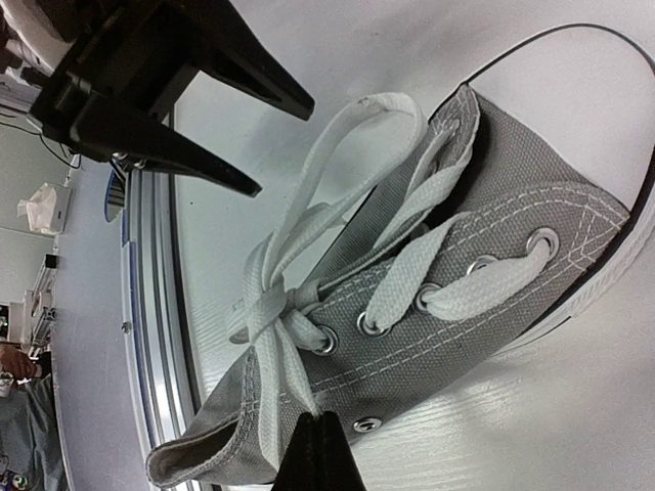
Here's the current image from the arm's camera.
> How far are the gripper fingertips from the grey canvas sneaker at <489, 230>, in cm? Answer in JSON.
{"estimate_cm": 6.9}
